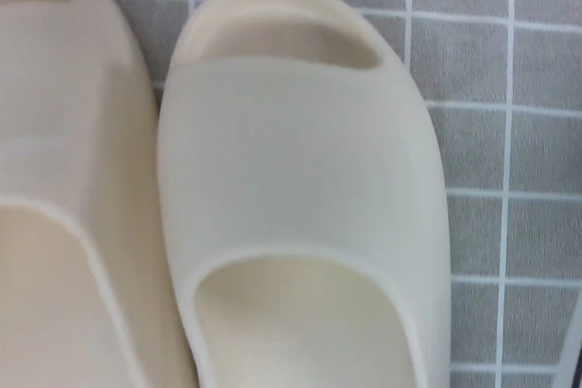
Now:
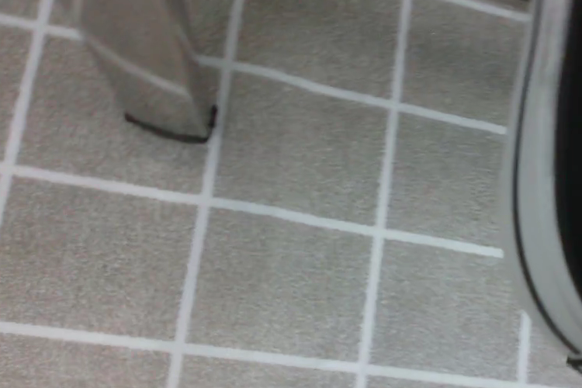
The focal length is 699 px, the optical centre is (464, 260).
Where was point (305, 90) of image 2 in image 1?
out of view
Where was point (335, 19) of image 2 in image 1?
out of view
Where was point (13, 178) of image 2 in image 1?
out of view
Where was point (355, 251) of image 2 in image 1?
out of view
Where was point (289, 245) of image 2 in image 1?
out of view
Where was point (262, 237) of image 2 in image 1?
out of view
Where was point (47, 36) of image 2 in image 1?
out of view
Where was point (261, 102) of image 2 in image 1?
out of view
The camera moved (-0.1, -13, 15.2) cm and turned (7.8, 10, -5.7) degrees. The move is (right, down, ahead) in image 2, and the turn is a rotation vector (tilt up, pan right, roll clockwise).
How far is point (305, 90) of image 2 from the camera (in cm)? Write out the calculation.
Same point in image 1: out of view, so can't triangulate
Estimated depth: about 20.5 cm
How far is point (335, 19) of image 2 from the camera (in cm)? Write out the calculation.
Same point in image 1: out of view, so can't triangulate
Estimated depth: about 21.1 cm
